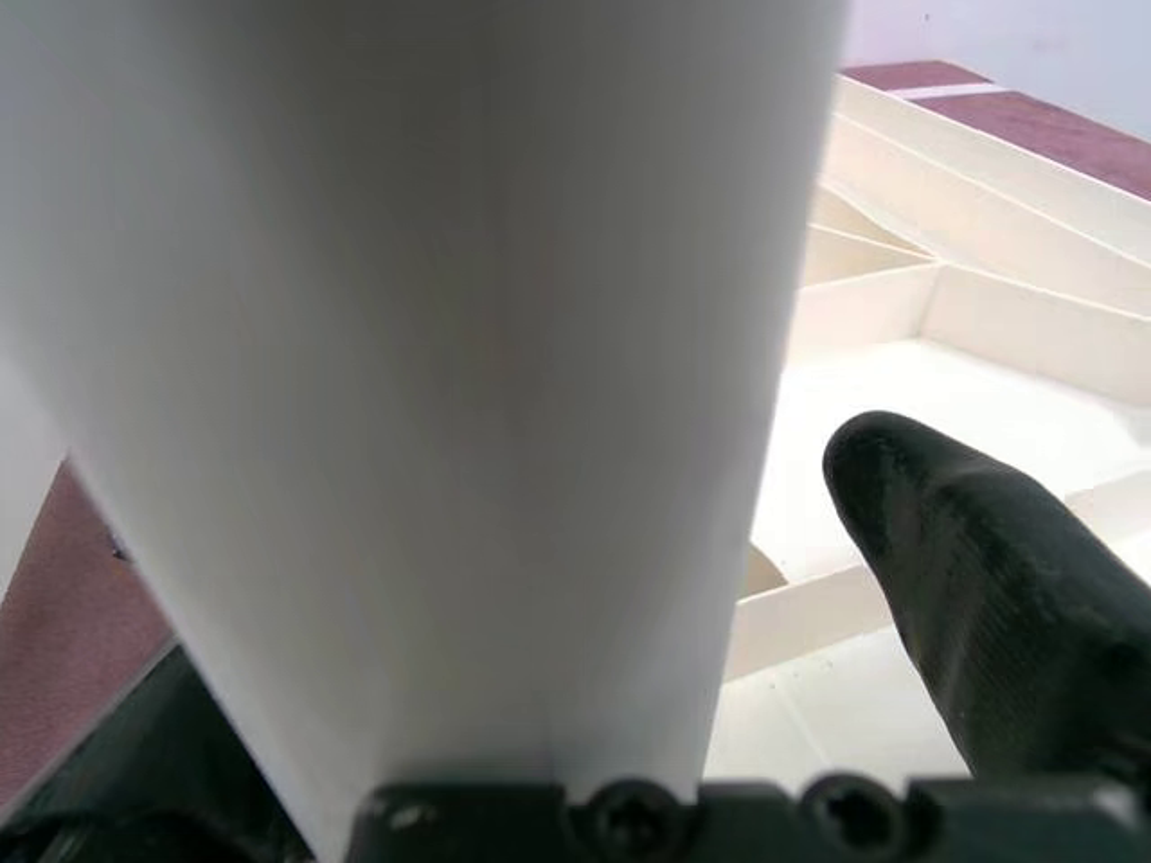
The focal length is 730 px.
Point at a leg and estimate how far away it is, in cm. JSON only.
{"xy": [434, 360], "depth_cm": 4.5}
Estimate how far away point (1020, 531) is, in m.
0.068
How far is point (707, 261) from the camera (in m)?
0.048
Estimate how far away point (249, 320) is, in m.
0.043
